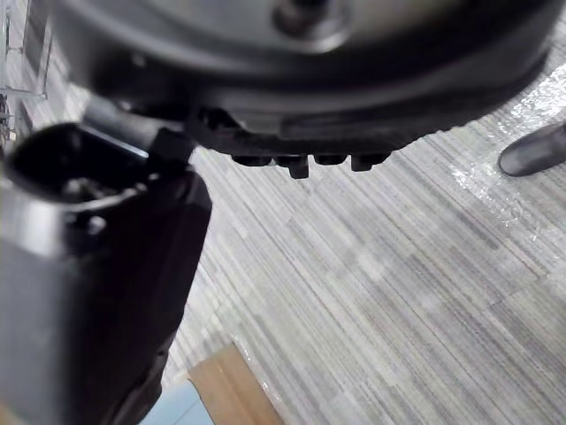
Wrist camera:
Work out how much farther the point at (354,279) lies from the camera than the point at (524,269) does. Measure in centimeters.
Around 21.6 centimetres.
What's the distance from my viewpoint to the point at (539,117) (centimeters)?
Around 45.4 centimetres.
Straight-line distance, the point at (524,269) to the point at (351,73) (centimeters)?
Around 66.5 centimetres.
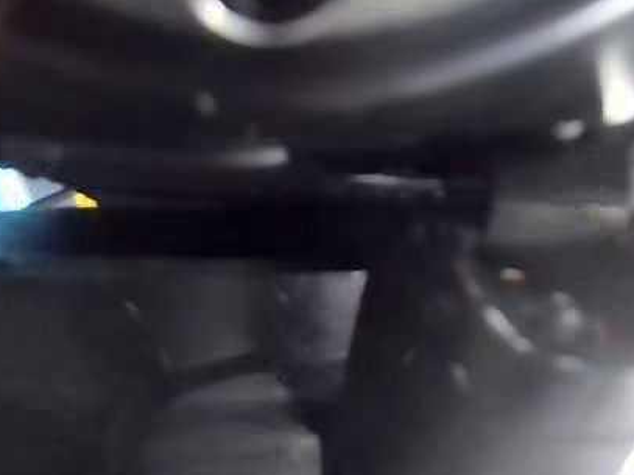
What's the distance from my viewpoint to the point at (116,455) (centimeters)?
Around 9.4 centimetres.
Straight-line distance, the point at (52,231) to the point at (98,262) (centimeters)?
Around 1.2 centimetres.
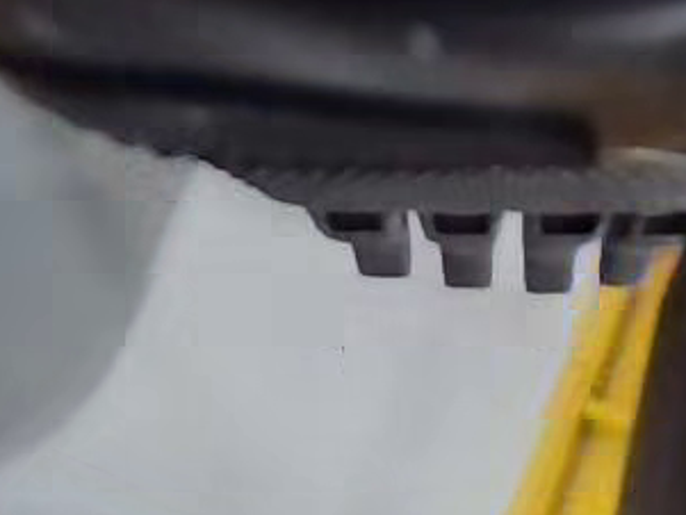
What's the distance from my viewpoint to the point at (290,83) (centimeters)?
Around 5.6 centimetres.
Straight-line distance, the point at (411,185) to the point at (290,83) (centimeters)?
Around 1.8 centimetres.
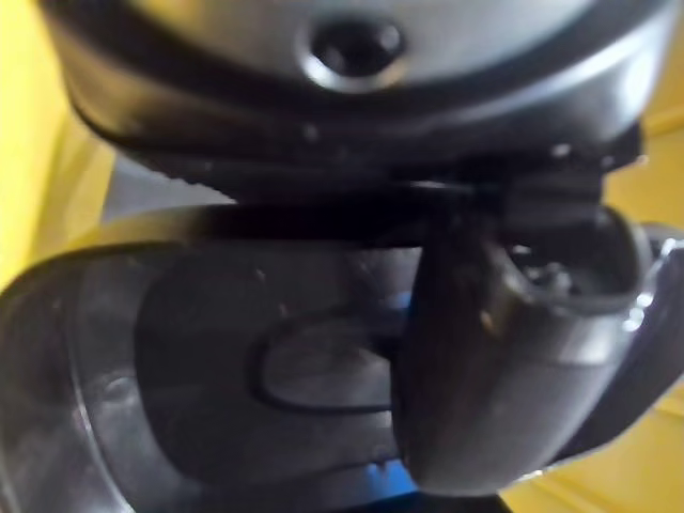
What's the distance from my viewpoint to the point at (108,229) (centimeters)?
Around 8.5 centimetres.
Straight-line distance, the point at (274,167) to the point at (336,437) (centimeters)?
Around 11.1 centimetres.
